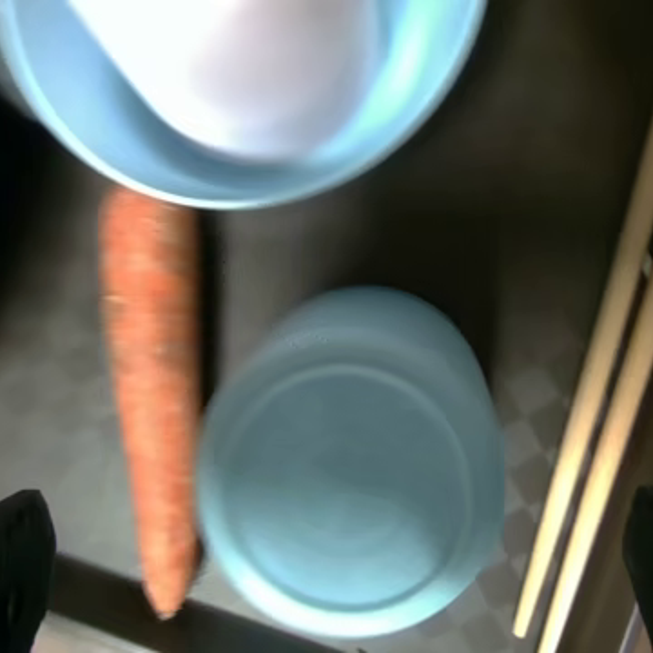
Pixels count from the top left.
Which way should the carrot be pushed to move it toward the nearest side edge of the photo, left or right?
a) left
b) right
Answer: a
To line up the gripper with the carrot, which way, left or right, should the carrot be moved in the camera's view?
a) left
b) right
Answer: b
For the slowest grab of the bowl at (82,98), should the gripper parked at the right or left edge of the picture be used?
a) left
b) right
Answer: b
